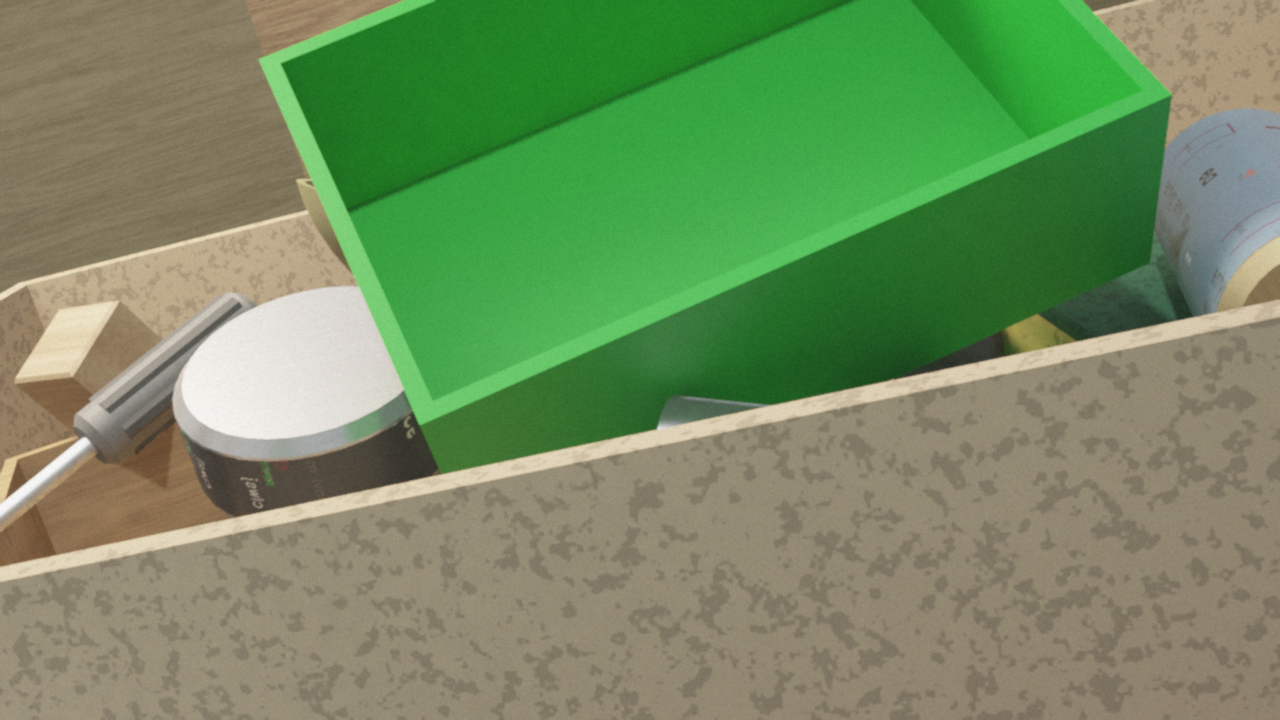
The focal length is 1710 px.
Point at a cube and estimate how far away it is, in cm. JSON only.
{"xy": [83, 356], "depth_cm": 65.1}
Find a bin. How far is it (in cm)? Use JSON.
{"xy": [700, 173], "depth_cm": 50.9}
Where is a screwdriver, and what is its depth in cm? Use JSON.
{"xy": [129, 405], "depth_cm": 59.6}
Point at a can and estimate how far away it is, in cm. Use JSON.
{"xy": [298, 407], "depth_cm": 50.0}
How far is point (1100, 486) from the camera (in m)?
0.331
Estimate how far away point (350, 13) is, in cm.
171.1
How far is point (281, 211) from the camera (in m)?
3.608
